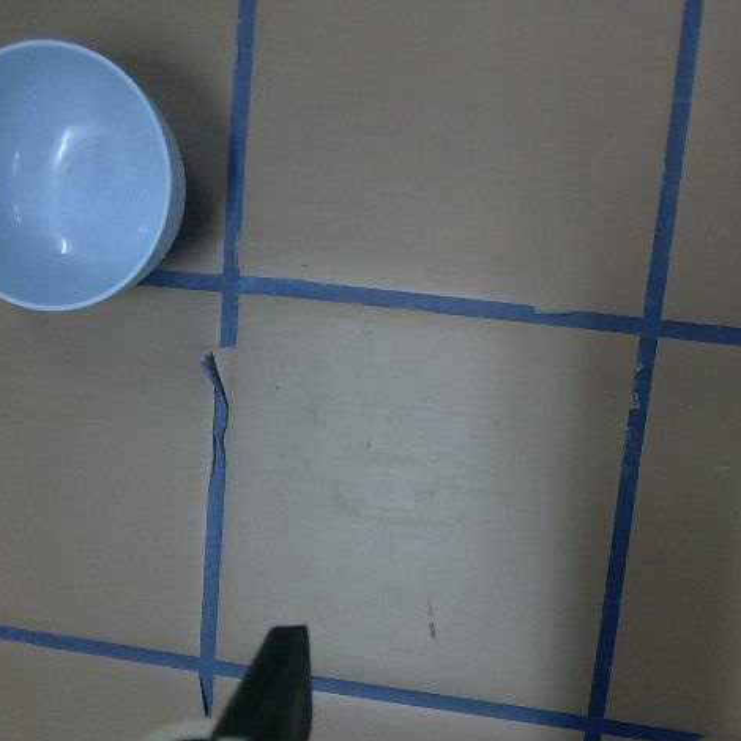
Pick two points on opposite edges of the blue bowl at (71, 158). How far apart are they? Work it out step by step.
Actual span ~ 13.2 cm
Edges: (72, 44), (72, 308)
Span in pixels = 308 - 44 = 264 px
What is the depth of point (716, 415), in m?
0.41
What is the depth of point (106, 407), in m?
0.44
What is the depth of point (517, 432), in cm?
41.9
